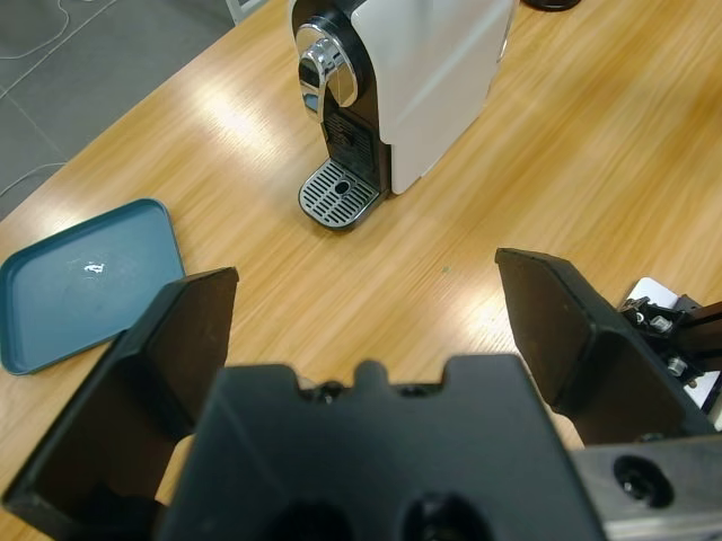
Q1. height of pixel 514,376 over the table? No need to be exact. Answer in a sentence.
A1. It's 310 mm up.

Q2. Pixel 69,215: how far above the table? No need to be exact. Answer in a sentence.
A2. Its height is 0 mm.

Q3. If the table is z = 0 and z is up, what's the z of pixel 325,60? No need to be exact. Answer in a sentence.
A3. Its height is 183 mm.

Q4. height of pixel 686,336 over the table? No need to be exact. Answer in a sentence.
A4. Its height is 52 mm.

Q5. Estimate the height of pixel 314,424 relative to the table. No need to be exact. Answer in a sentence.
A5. It's 315 mm up.

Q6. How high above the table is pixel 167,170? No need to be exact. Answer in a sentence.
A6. Its height is 0 mm.

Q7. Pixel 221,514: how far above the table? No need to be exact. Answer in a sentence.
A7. Its height is 322 mm.

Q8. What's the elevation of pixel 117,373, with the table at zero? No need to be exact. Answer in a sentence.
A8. Its height is 299 mm.

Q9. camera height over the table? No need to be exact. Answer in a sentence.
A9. It's 367 mm up.

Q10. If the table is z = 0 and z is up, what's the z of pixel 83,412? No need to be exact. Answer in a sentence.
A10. It's 306 mm up.

